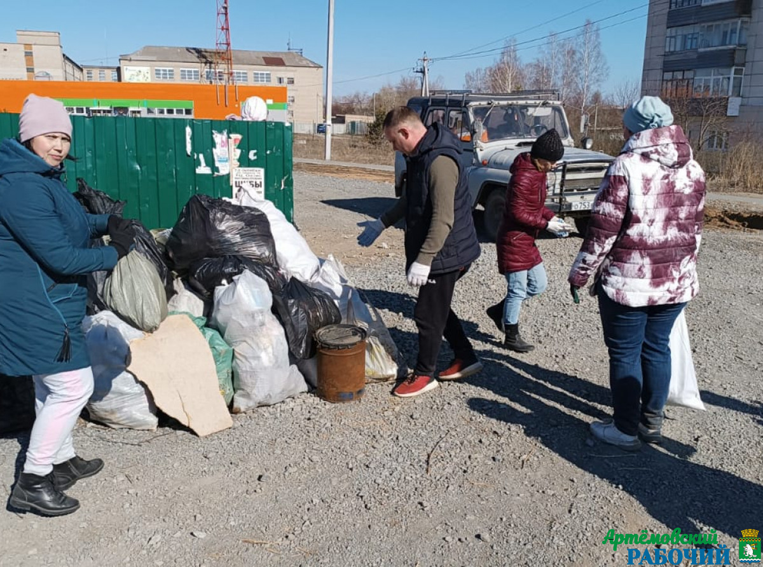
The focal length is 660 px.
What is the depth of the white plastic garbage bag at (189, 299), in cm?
440.2
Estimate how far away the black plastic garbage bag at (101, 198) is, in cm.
489.1
